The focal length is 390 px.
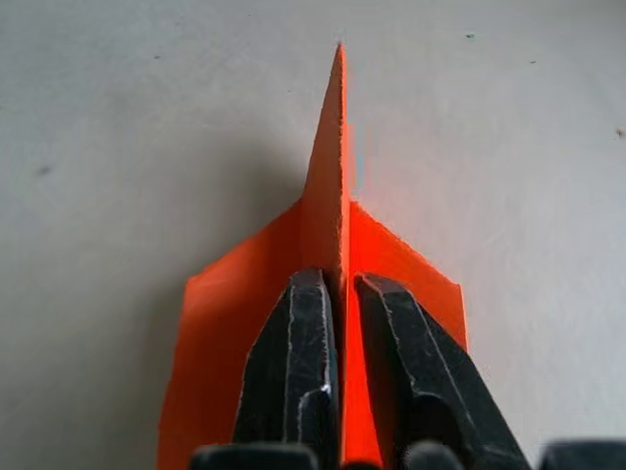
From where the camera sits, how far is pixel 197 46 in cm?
16.6

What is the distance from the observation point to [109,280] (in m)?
0.13

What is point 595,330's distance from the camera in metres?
0.13

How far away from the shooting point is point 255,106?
0.517 feet

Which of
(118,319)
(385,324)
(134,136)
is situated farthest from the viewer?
(134,136)

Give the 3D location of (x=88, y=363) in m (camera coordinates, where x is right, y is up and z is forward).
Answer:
(-0.066, -0.038, 0.115)

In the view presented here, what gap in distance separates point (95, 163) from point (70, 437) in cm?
8.9

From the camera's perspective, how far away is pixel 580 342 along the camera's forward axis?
5.18 inches

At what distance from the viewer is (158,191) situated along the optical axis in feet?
0.46

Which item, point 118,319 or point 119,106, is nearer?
point 118,319

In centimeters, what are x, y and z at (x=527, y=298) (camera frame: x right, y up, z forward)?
(7.5, -2.2, 13.6)

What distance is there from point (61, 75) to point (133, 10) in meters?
0.04

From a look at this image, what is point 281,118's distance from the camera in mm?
157

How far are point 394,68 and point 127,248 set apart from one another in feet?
0.43

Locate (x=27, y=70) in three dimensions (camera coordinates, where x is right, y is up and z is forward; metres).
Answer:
(-0.113, 0.065, 0.153)

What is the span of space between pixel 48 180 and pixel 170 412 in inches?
3.70

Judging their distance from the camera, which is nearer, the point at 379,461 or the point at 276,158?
the point at 379,461

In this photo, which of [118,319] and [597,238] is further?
[597,238]

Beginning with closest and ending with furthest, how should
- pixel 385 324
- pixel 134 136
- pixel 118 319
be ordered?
pixel 385 324 → pixel 118 319 → pixel 134 136

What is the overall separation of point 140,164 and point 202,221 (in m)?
0.03

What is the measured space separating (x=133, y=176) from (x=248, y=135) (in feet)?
0.15

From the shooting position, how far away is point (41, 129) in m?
0.14

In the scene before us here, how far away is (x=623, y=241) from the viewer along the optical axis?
0.15 meters
